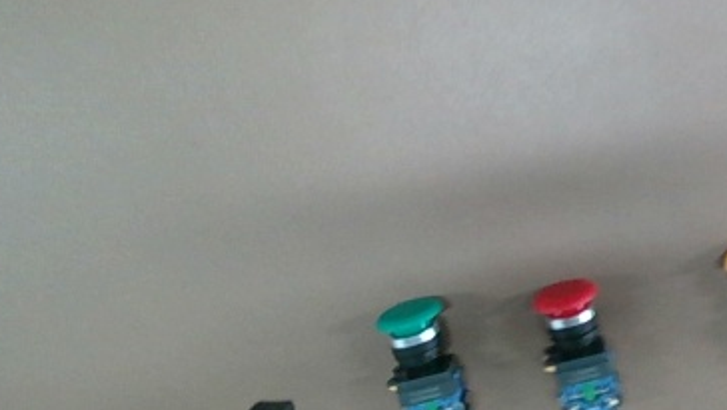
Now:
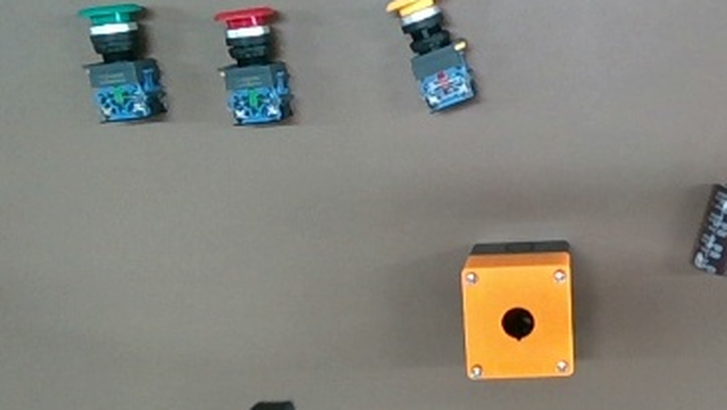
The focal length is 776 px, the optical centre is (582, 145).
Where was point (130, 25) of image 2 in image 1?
[435, 327]
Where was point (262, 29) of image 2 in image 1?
[589, 312]
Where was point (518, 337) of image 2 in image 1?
out of view
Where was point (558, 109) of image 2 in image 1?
out of view
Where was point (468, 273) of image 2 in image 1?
out of view
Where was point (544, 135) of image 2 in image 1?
out of view
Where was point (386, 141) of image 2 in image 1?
[726, 405]
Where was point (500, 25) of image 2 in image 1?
out of view
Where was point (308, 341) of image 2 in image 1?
out of view
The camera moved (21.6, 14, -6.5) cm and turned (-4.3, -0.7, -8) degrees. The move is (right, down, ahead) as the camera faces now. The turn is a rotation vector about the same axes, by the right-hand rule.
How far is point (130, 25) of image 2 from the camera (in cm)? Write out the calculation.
Same point in image 1: (435, 327)
Lens distortion: small
Without the rotation = (435, 327) rotated by (4.3, 0.7, 8) degrees = (427, 245)
Parallax in x = 427 - 130 = 297 px
Pixels from centre = 427 - 582 = -155 px
Depth = (focal length * move right - pixels from centre * move ahead) / parallax = (776 * 21.6 - (-155) * (-6.5)) / 297 = (16761.6 - 1007.5) / 297 = 15754.1 / 297 = 53.0 cm
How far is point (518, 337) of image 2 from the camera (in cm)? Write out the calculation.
Same point in image 1: out of view, so can't triangulate
Estimated depth ≈ 52.0 cm
